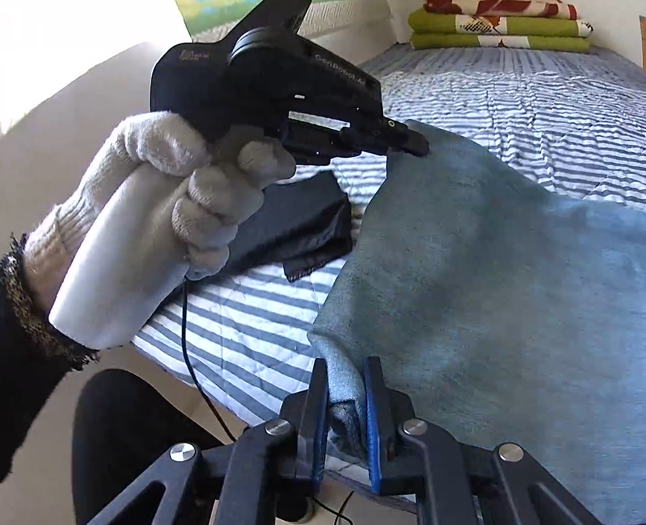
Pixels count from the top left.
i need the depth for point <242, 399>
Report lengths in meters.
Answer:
I'd estimate 0.226 m.
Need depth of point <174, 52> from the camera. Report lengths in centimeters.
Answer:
Depth: 8.1 cm.
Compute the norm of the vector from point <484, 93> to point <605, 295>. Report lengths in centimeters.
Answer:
Looks like 49.4 cm.
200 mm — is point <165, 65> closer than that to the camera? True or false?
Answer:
True.
